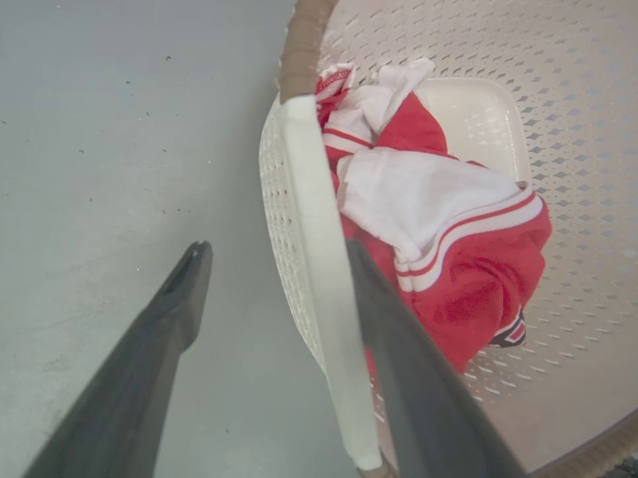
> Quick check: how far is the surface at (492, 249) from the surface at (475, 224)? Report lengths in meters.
0.019
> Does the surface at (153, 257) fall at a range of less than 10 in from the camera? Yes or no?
yes
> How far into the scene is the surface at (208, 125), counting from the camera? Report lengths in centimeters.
21.4
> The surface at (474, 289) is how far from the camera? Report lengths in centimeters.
18.5
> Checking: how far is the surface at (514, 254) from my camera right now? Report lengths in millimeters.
190
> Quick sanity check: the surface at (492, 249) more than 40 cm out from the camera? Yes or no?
no
